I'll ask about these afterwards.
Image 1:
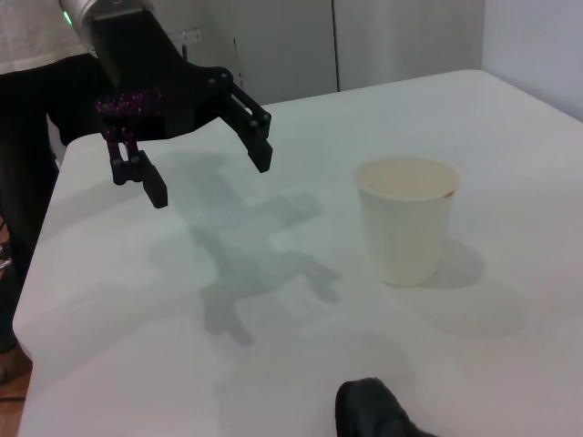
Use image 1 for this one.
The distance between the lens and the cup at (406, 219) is 39 cm.
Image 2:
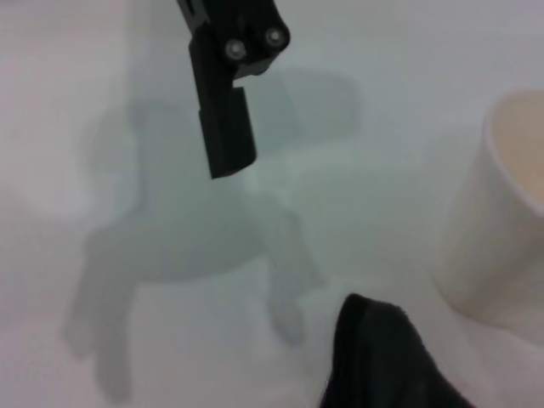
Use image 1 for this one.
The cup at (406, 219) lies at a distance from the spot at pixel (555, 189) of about 23 cm.
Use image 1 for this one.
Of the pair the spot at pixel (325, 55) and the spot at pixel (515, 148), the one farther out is the spot at pixel (325, 55).
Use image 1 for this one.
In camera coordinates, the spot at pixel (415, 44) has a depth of 114 cm.
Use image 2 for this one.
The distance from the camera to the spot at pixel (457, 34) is 36 cm.
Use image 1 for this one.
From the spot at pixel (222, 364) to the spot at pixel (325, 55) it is 127 cm.
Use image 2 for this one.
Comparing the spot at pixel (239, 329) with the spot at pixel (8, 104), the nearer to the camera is the spot at pixel (239, 329).
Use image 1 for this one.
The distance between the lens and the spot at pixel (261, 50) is 150 cm.
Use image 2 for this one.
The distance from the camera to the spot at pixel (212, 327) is 22 cm.
